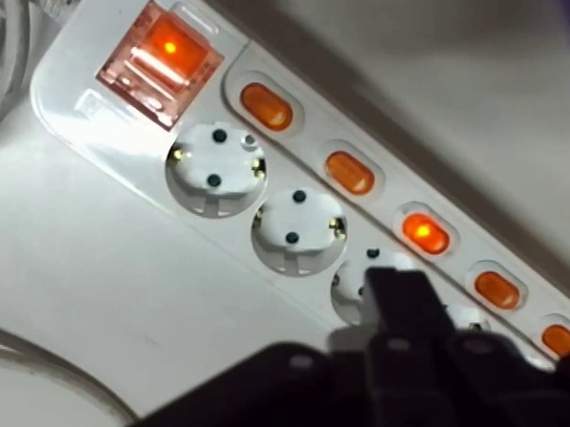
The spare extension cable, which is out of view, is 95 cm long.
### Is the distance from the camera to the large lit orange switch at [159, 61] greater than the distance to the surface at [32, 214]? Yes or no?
no

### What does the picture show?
A white power strip with round sockets and orange switches lies on a pale surface, with a dark gripper in front of part of it.

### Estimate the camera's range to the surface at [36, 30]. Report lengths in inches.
10.8

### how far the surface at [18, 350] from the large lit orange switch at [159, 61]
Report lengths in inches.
6.7

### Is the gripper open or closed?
It looks closed.

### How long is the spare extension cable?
The spare extension cable is 95 cm long.

